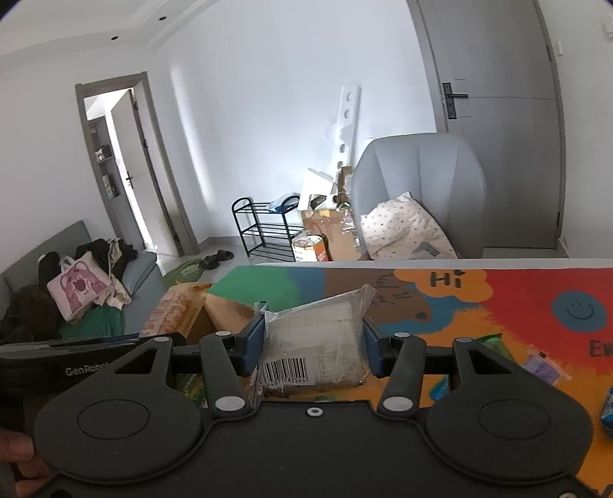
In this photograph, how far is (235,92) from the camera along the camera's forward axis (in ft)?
6.602

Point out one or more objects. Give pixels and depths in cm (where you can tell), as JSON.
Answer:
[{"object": "colourful mat", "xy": [536, 291], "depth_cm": 31.6}, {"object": "box", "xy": [226, 312], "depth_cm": 30.4}, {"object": "clear-wrapped grey snack pack", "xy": [318, 337]}, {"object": "sofa", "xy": [141, 279], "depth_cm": 144.6}]

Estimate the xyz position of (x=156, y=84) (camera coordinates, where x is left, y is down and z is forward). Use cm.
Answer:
(161.5, -171.4, 220.5)

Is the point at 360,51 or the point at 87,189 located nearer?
the point at 360,51

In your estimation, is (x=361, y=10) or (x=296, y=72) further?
(x=296, y=72)

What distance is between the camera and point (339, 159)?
183.1 cm

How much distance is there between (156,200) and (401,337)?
3146 mm

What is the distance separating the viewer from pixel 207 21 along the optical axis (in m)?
1.750

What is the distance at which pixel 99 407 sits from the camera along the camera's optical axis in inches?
1.69

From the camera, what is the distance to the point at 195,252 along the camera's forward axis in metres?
2.832

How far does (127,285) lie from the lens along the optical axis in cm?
138.7

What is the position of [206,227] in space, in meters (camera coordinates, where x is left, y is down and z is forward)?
(1.154, -0.270, 2.884)

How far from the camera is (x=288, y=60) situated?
1713 millimetres

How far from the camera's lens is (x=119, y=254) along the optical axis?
4.897ft

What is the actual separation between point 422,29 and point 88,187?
2.691m

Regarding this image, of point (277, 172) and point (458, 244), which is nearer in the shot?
point (458, 244)

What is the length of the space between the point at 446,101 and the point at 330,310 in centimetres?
177.9

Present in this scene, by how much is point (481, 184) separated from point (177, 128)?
106.17 inches
